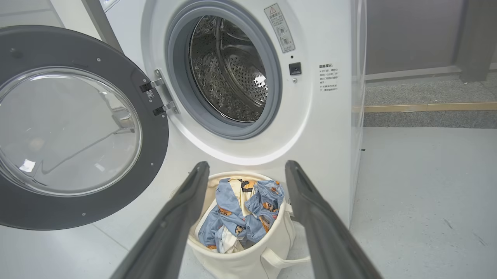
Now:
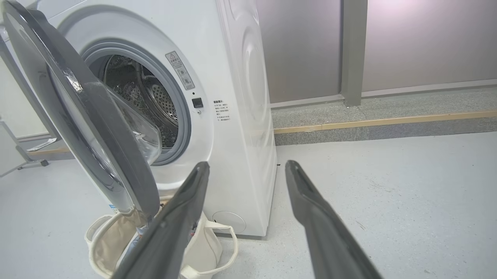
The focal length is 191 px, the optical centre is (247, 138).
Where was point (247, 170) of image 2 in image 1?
[346, 154]
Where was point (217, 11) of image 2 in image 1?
out of view
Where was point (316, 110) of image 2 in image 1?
[418, 85]
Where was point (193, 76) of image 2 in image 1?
[297, 35]
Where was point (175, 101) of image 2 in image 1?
[268, 66]
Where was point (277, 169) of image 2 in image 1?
[361, 155]
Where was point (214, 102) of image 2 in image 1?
[320, 67]
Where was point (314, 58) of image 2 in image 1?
[424, 17]
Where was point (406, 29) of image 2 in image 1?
out of view
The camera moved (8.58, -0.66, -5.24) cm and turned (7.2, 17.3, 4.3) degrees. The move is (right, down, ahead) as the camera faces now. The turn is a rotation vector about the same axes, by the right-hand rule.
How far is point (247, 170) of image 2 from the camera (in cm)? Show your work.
In image 1: (346, 154)
Lens distortion: small
Without the rotation = (346, 154) rotated by (-7.2, -17.3, -4.3) degrees = (284, 171)
Shift in x = 284 − 247 = 37 px
Pixels from centre = 284 − 247 = 37 px
Depth = (focal length × move right − pixels from centre × move ahead) ÷ shift = (191 × 8.58 − 37 × (-5.24)) ÷ 37 = (1638.78 − (-193.88)) ÷ 37 = 1832.66 ÷ 37 = 49.5 cm
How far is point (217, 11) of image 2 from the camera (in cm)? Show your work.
In image 1: out of view, so can't triangulate
Depth by eye ≈ 34.8 cm
